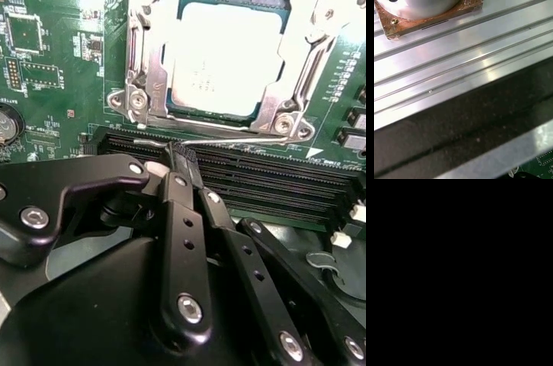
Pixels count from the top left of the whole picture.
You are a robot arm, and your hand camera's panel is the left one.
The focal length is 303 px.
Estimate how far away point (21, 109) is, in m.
0.168
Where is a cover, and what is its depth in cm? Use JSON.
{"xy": [149, 46], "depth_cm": 12.9}
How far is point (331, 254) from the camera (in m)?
0.171
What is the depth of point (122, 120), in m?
0.161
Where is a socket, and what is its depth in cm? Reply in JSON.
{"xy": [139, 91], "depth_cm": 14.3}
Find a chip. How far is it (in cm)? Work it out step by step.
Pixel: (226, 57)
Edges: (175, 54), (281, 66)
Size in the image = √((281 − 175)² + (66 − 54)²) = 107 px
Physical size ≈ 4.5 cm
Distance from the camera = focal length × physical size ÷ size in the image = 303 × 4.5 ÷ 107 = 12.7 cm
